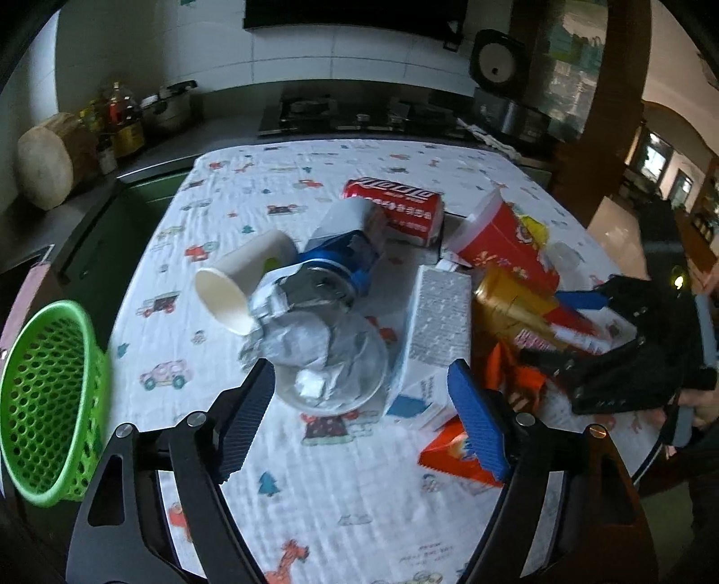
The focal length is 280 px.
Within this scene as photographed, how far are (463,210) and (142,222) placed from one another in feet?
2.846

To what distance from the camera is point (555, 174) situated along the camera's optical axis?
893 millimetres

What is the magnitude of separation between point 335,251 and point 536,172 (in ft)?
3.436

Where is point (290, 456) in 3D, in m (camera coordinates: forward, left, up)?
(0.166, 0.051, -0.118)

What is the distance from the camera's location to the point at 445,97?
3.486 ft

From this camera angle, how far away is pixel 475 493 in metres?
0.152

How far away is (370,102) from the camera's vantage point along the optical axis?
1023 mm

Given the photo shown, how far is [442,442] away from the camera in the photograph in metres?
0.165

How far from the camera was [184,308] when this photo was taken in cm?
24.1

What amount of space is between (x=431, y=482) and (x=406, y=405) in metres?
0.073

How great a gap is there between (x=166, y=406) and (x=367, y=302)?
209 millimetres

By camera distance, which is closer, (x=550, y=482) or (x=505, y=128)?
(x=550, y=482)

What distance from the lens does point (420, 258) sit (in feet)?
1.038

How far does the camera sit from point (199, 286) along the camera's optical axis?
211 millimetres

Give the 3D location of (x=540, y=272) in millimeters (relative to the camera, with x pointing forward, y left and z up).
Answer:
(233, -175, 17)

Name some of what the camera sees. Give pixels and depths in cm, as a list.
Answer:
- crumpled foil (298, 332): 16.3 cm
- desk (314, 494): 14.9 cm

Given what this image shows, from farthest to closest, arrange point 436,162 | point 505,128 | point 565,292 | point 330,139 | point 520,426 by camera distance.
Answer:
point 505,128
point 330,139
point 436,162
point 565,292
point 520,426

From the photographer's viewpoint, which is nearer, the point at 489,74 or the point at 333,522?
the point at 333,522
